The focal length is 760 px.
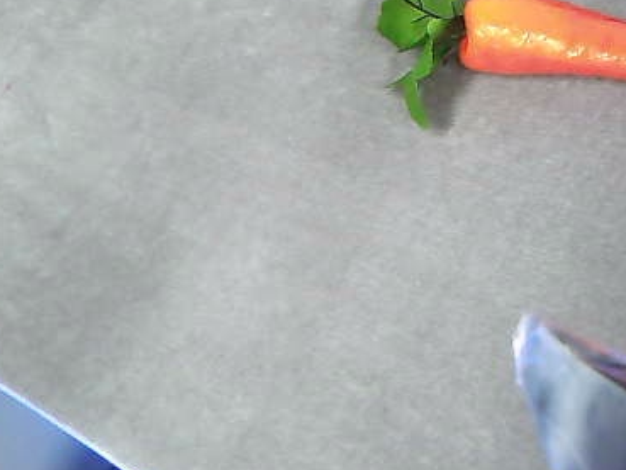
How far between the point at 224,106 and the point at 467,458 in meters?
0.219

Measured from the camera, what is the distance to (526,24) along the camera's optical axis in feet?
1.186

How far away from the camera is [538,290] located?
13.94 inches

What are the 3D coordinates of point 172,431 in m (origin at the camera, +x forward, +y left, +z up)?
(0.362, 0.066, -0.092)

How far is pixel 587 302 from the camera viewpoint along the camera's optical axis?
348 mm

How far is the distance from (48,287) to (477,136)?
0.775ft

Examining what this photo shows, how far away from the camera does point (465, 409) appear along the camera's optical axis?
0.342 m

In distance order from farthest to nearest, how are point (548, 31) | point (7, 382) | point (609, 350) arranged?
point (7, 382), point (548, 31), point (609, 350)

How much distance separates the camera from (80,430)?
37.0cm

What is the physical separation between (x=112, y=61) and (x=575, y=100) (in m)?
0.260

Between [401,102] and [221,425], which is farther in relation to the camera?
[401,102]

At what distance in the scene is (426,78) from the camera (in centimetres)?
40.4

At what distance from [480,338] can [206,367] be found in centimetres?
12.9

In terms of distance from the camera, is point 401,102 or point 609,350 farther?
point 401,102

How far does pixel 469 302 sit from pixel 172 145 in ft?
0.591

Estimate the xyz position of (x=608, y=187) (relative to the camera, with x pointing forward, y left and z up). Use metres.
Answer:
(0.365, -0.136, 0.022)

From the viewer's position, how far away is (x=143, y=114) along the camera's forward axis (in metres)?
0.429

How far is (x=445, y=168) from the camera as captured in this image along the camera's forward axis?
0.384m

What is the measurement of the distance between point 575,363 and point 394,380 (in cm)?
23.8

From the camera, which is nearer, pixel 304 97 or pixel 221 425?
pixel 221 425

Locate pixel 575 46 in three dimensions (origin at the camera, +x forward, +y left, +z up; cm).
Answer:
(36.2, -12.2, 8.8)

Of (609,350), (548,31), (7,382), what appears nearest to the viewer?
(609,350)

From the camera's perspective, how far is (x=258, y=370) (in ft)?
1.197
